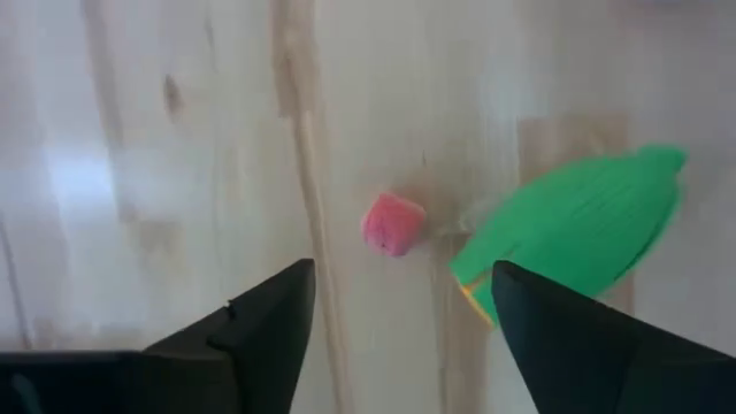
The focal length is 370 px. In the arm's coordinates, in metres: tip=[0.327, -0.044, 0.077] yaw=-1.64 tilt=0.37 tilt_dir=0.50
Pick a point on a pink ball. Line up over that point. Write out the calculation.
Pink ball: pixel (392, 223)
Where the gripper would land: (427, 238)
Gap right in the image ≈ -0.016 m
Gap up in the image ≈ 0.010 m
Image right, in the arm's axes = (cos(yaw), sin(yaw)) = (cos(-1.64), sin(-1.64)) = (-0.069, -0.998)
Image up, in the arm's axes = (-sin(yaw), cos(yaw)) = (0.998, -0.069)
Move = gap right × image right + gap up × image up = -0.016 × (-0.069, -0.998) + 0.010 × (0.998, -0.069) = (0.011, 0.015) m
Target = tip + move = (0.327, -0.044) + (0.011, 0.015) = (0.338, -0.029) m
Distance to move = √(0.011² + 0.015²) = 0.019 m
Lined up before the move (within 0.02 m)? 0.019 < 0.02, so yes
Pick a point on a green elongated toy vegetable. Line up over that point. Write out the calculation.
Green elongated toy vegetable: pixel (576, 228)
Where the gripper would land: (427, 238)
Gap right in the image ≈ 0.062 m
Gap up in the image ≈ 0.010 m
Image right, in the arm's axes = (cos(yaw), sin(yaw)) = (cos(-1.64), sin(-1.64)) = (-0.069, -0.998)
Image up, in the arm's axes = (-sin(yaw), cos(yaw)) = (0.998, -0.069)
Move = gap right × image right + gap up × image up = 0.062 × (-0.069, -0.998) + 0.010 × (0.998, -0.069) = (0.006, -0.063) m
Target = tip + move = (0.327, -0.044) + (0.006, -0.063) = (0.333, -0.107) m
Distance to move = √(0.006² + (-0.063)²) = 0.063 m
Lined up before the move (within 0.02 m)? 0.063 ≥ 0.02, so no
